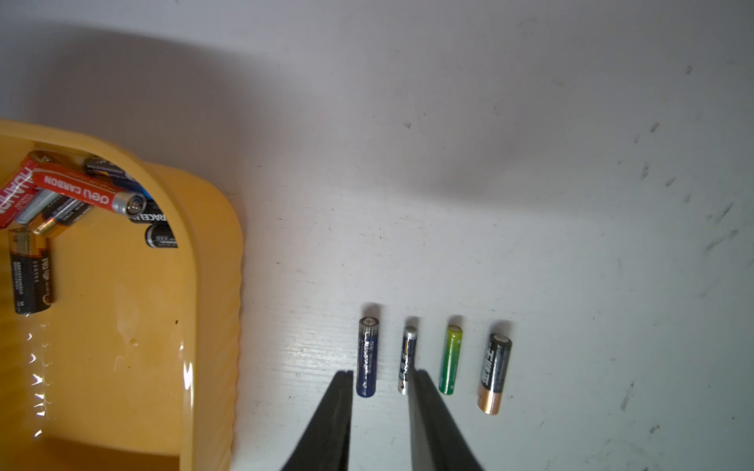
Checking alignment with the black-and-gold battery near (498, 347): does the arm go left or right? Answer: Right
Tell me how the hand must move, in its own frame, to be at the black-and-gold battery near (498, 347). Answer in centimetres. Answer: Right 7.7 centimetres, down 4.8 centimetres, forward 5.9 centimetres
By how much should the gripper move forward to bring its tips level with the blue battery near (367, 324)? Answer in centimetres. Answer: 6.3 centimetres
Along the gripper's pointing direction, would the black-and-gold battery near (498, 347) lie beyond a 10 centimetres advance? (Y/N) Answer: N
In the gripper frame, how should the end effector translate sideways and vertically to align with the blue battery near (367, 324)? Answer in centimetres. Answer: Left 0.6 centimetres, down 3.4 centimetres
